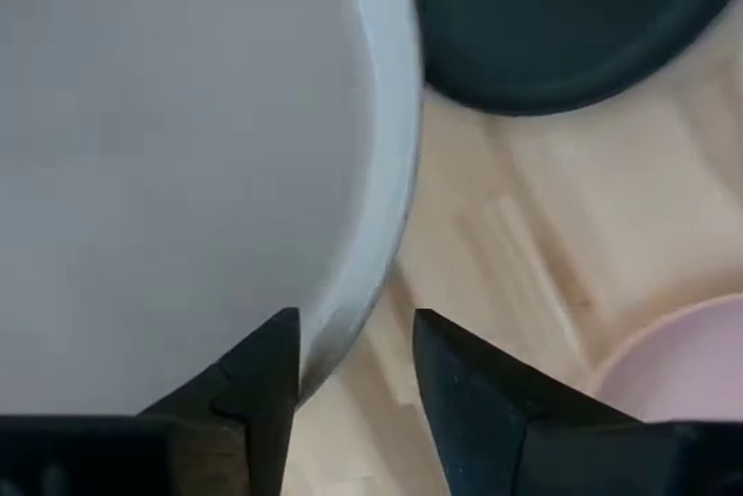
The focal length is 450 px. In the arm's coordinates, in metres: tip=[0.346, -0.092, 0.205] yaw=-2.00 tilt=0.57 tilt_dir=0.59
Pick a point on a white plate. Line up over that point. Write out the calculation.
White plate: pixel (146, 170)
Going straight down, the gripper lands at: (492, 262)
Gap right in the picture ≈ -0.071 m
Gap up in the picture ≈ 0.042 m
Picture right, in the arm's axes = (cos(yaw), sin(yaw)) = (cos(-2.00), sin(-2.00)) = (-0.416, -0.909)
Picture up, in the arm's axes = (-sin(yaw), cos(yaw)) = (0.909, -0.416)
Move = gap right × picture right + gap up × picture up = -0.071 × (-0.416, -0.909) + 0.042 × (0.909, -0.416) = (0.068, 0.047) m
New position = tip + move = (0.346, -0.092) + (0.068, 0.047) = (0.414, -0.045) m
Length of the move = √(0.068² + 0.047²) = 0.083 m
Already lined up (within 0.02 m)? 0.083 ≥ 0.02, so no
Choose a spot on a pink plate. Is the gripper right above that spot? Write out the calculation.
Pink plate: pixel (681, 374)
Going straight down, the gripper lands at: (492, 262)
Gap right in the picture ≈ 0.105 m
Gap up in the picture ≈ -0.061 m
Picture right, in the arm's axes = (cos(yaw), sin(yaw)) = (cos(-2.00), sin(-2.00)) = (-0.416, -0.909)
Picture up, in the arm's axes = (-sin(yaw), cos(yaw)) = (0.909, -0.416)
Move = gap right × picture right + gap up × picture up = 0.105 × (-0.416, -0.909) + (-0.061) × (0.909, -0.416) = (-0.099, -0.070) m
New position = tip + move = (0.346, -0.092) + (-0.099, -0.070) = (0.247, -0.162) m
Length of the move = √((-0.099)² + (-0.070)²) = 0.121 m
Lined up (within 0.02 m)? 0.121 ≥ 0.02, so no
